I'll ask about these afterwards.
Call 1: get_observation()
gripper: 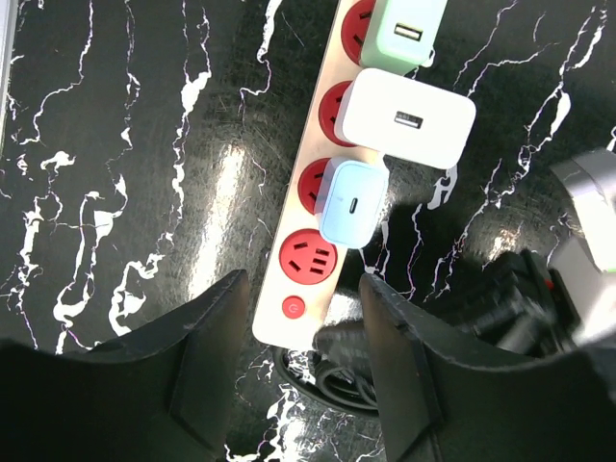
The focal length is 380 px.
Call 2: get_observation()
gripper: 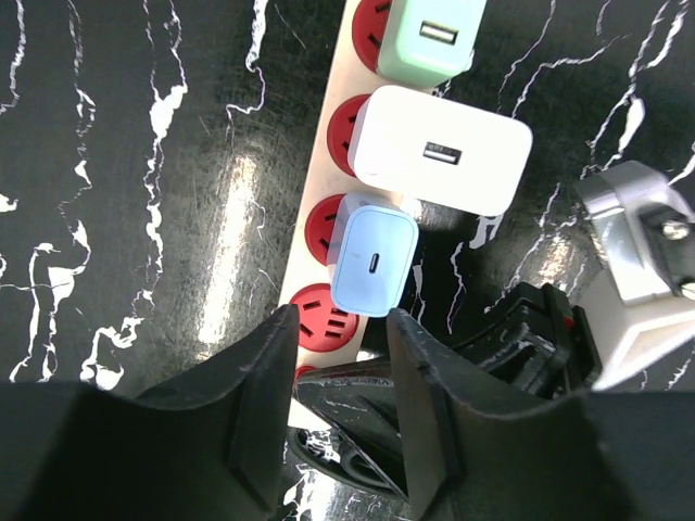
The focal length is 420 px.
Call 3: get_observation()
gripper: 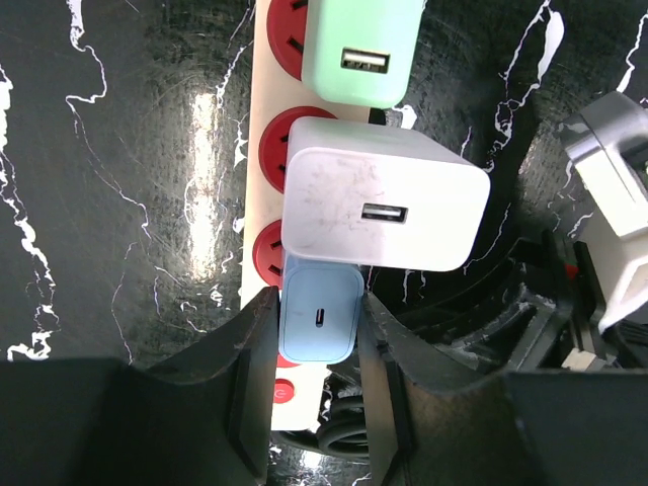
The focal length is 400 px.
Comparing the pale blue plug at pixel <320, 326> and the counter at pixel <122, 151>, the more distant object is the counter.
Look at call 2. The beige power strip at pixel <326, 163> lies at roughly nineteen centimetres from the camera.
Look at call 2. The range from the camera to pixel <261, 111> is twenty-one centimetres.
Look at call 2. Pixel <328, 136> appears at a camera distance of nineteen centimetres.
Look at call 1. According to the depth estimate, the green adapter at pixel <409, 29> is sixteen centimetres from the camera.
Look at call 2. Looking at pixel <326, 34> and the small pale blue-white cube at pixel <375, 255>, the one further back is pixel <326, 34>.
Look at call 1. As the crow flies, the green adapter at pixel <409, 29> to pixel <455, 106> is four centimetres.
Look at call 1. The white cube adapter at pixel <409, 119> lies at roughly sixteen centimetres from the camera.
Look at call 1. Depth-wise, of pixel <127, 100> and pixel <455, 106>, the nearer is pixel <455, 106>.
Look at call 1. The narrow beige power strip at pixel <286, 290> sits twenty-four centimetres from the camera.
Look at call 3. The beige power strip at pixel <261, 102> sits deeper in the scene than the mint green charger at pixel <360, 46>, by five centimetres.
